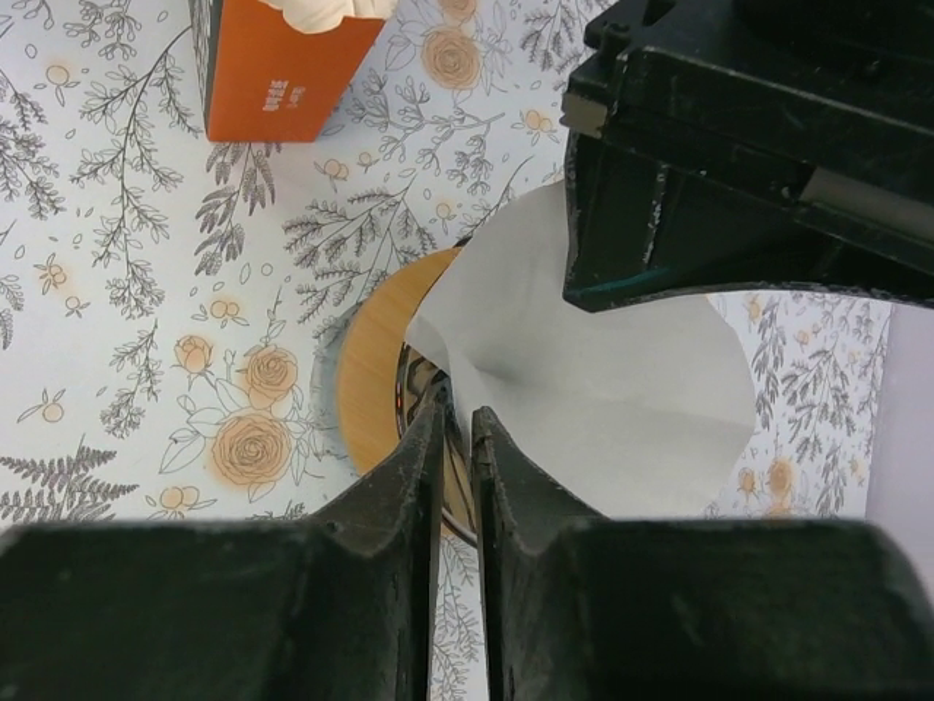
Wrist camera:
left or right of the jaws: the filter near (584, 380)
right
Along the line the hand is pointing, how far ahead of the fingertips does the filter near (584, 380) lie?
2.8 centimeters
